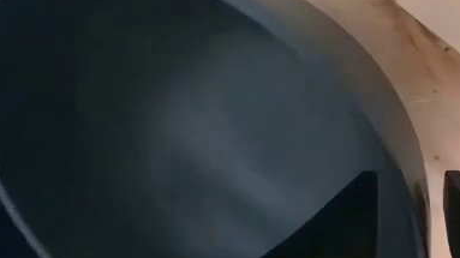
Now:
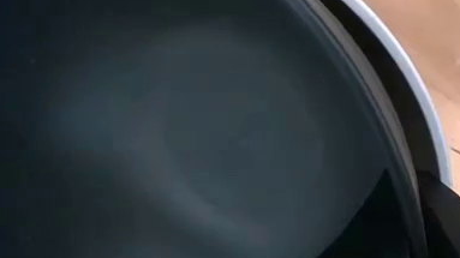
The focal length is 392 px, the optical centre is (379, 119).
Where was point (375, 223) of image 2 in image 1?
on the gripper
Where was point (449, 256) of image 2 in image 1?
on the gripper
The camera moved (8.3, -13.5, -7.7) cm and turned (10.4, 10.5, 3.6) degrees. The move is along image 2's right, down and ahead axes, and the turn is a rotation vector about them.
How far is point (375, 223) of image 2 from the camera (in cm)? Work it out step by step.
Same point in image 1: it moves with the camera, so can't triangulate
Estimated depth ~ 7.3 cm
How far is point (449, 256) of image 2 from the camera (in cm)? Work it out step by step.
Same point in image 1: it moves with the camera, so can't triangulate
Estimated depth ~ 7.0 cm
